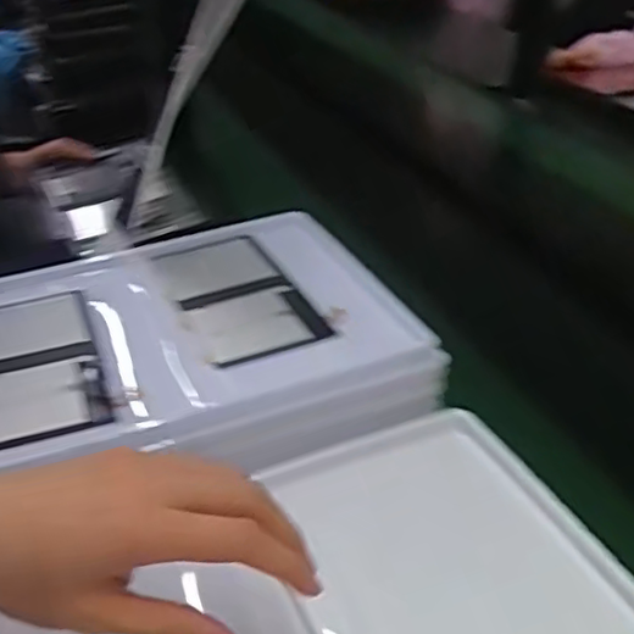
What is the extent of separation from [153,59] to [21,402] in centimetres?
84.0

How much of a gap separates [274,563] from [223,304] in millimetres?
291

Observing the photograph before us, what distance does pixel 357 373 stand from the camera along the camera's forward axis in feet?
1.658

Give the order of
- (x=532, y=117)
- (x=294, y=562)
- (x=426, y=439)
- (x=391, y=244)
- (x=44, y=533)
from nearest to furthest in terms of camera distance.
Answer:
(x=44, y=533) < (x=294, y=562) < (x=426, y=439) < (x=391, y=244) < (x=532, y=117)

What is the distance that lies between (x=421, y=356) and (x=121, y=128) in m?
0.751

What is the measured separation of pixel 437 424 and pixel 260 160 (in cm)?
100.4

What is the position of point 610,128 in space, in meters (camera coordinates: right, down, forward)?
(0.541, -0.342, 1.555)

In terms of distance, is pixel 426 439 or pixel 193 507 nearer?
pixel 193 507

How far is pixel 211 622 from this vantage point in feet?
1.032

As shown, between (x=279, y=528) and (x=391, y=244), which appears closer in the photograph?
(x=279, y=528)

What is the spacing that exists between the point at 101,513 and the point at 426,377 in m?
0.281

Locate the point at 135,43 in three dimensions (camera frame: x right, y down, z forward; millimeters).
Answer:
(-274, -406, 1205)

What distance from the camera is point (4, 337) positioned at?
551 mm

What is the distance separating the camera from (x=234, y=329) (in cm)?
55.5

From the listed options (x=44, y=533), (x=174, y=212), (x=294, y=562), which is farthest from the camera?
(x=174, y=212)

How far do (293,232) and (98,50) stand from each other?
0.691 meters

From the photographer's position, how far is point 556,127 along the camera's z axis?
159.0cm

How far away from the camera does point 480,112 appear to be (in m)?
1.633

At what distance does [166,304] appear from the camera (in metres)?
0.591

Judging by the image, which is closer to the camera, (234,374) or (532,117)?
(234,374)

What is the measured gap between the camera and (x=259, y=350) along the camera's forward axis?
21.30 inches

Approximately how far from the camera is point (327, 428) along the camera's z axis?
51.3cm

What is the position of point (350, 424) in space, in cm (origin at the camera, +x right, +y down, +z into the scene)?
(2.2, 7.3, 51.9)
